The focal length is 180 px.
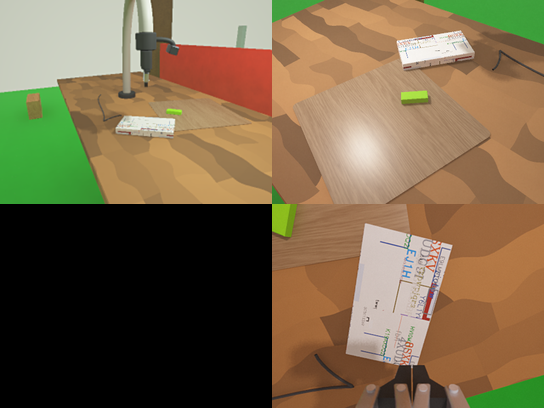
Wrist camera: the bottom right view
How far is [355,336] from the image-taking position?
25.2 cm

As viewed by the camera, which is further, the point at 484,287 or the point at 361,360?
the point at 361,360

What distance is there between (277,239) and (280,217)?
0.114 feet

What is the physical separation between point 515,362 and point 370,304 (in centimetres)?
24.8

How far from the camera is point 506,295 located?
0.252m

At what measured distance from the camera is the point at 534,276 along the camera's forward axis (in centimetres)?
24.3

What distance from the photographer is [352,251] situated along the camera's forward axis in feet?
0.777

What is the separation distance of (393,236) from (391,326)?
118 mm

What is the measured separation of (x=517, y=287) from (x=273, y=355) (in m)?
0.396

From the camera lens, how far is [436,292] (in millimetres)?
230

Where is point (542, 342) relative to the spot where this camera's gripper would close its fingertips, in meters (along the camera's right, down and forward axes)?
(0.206, 0.015, 0.162)

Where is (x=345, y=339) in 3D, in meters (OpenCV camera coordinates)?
(-0.099, 0.054, 0.280)

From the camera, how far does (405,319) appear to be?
242 mm

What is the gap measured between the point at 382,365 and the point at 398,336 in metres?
0.076

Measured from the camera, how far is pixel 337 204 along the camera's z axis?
0.723ft

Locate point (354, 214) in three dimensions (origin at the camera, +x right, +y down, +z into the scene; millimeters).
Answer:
(-68, -116, 223)

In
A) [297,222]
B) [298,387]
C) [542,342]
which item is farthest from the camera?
[298,387]

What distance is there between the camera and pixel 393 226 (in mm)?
226

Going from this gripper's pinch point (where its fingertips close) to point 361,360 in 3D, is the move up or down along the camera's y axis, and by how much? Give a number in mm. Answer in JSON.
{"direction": "down", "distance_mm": 50}

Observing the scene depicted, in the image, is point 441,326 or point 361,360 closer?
point 441,326

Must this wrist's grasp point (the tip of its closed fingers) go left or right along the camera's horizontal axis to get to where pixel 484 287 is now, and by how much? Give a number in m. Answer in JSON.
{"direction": "right", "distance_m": 0.106}

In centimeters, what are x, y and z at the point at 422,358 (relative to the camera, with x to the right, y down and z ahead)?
(2.3, 8.6, 28.7)

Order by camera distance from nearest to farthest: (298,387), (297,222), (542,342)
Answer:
1. (297,222)
2. (542,342)
3. (298,387)

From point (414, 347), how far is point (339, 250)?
171mm

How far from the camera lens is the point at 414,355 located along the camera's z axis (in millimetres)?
259

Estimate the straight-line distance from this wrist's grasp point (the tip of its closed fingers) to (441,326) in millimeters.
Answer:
166
